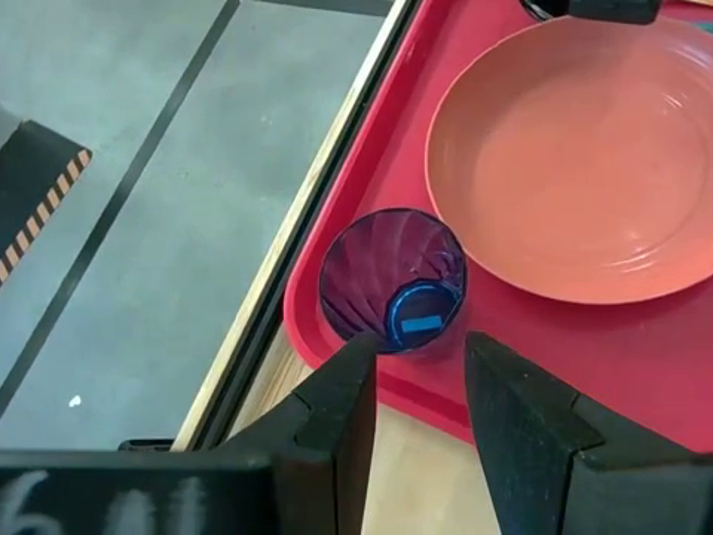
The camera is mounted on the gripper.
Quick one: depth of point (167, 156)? 1.78m
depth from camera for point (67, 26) 2.30m
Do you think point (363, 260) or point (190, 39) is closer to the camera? Point (363, 260)
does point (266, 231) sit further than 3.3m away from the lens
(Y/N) N
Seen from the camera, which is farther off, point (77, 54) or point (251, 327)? Point (77, 54)
